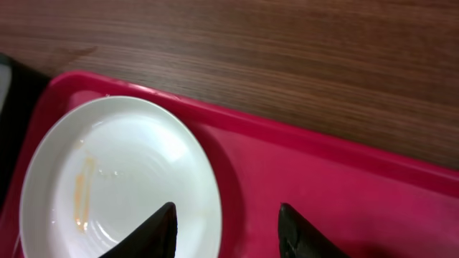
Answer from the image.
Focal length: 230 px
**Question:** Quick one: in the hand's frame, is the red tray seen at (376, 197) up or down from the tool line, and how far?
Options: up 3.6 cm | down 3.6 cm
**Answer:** down 3.6 cm

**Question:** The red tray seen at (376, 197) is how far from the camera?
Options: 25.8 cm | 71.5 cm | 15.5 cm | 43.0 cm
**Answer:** 15.5 cm

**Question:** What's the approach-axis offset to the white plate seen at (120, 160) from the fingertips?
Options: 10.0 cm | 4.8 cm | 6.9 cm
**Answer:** 10.0 cm

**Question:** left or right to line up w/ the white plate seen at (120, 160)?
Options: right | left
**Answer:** left

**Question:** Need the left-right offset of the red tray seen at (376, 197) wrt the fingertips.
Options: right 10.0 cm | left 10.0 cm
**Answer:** right 10.0 cm

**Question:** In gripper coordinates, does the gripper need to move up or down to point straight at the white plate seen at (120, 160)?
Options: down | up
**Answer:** down

